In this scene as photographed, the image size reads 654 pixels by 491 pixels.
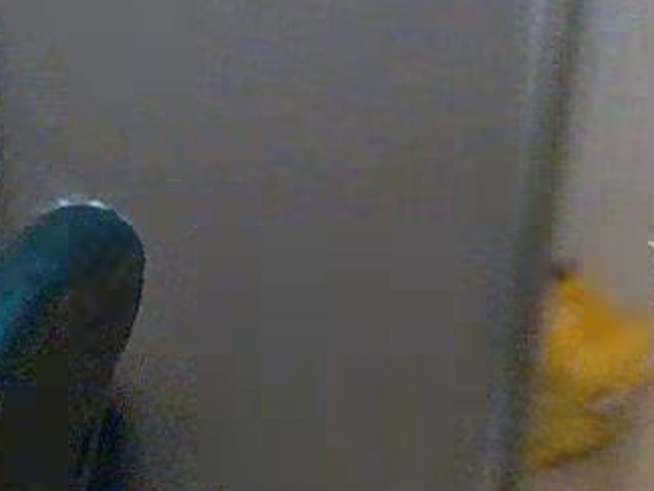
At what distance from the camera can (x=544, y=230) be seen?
33.42 inches

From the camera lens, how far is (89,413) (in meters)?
0.087

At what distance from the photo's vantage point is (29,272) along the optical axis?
3.17 inches

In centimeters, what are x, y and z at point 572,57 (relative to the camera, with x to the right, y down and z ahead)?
(24.2, -18.4, 79.4)

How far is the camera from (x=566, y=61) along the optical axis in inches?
30.91

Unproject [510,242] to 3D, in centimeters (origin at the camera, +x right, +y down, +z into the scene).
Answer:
(19.3, -0.3, 86.3)

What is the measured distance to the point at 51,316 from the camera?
0.076 metres

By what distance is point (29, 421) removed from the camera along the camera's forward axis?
0.234 ft

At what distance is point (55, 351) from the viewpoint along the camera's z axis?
0.075 meters

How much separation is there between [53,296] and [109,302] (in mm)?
14

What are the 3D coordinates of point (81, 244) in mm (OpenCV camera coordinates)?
(-26, 0, 89)

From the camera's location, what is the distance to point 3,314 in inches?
2.88

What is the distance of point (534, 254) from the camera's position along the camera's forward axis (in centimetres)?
86.0
